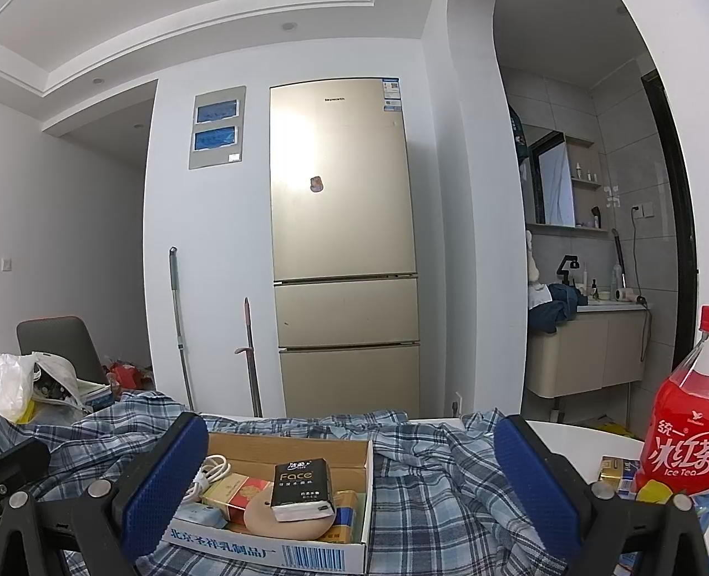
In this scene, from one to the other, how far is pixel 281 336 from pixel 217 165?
1.098 meters

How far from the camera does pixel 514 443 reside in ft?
0.278

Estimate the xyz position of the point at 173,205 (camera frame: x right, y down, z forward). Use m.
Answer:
(-1.016, -0.486, 1.705)

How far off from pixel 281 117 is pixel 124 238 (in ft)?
9.237

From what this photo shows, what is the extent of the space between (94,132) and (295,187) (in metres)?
2.527

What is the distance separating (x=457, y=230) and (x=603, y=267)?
109.3 centimetres

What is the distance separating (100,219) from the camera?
264.6 cm

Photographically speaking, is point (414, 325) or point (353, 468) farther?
point (414, 325)

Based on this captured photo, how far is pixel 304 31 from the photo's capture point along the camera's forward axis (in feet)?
5.255

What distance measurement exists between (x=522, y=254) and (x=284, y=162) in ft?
3.312

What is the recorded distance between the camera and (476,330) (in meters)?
1.314

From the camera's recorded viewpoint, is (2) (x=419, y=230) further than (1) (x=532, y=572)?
Yes

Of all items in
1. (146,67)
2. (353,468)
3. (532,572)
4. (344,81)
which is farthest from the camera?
(146,67)

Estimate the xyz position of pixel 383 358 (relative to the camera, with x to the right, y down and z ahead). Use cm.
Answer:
(10.5, 25.5, 122.4)

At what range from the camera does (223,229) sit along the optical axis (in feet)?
5.605

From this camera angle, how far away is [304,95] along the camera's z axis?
3.917ft

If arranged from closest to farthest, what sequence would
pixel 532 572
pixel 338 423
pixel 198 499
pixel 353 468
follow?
pixel 532 572, pixel 198 499, pixel 353 468, pixel 338 423

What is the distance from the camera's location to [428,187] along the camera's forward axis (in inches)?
67.80

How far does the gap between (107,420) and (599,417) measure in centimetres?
247.4

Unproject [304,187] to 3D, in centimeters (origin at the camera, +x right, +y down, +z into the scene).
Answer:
(-18.0, -37.1, 120.8)

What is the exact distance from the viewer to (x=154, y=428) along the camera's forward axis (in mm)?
446

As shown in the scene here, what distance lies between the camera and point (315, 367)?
1227 mm

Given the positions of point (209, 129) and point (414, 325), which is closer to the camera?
point (414, 325)
